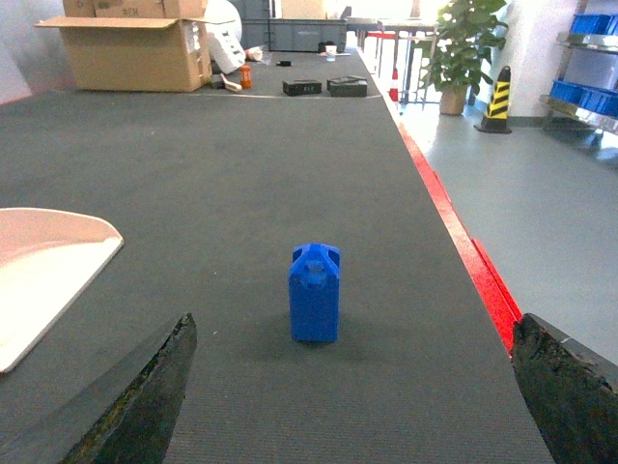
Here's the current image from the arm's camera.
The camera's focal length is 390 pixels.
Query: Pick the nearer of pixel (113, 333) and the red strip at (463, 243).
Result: pixel (113, 333)
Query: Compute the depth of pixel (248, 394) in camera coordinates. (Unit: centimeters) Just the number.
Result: 32.6
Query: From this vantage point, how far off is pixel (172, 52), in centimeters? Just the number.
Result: 137.9
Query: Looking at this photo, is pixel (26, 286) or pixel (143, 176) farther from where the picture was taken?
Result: pixel (143, 176)
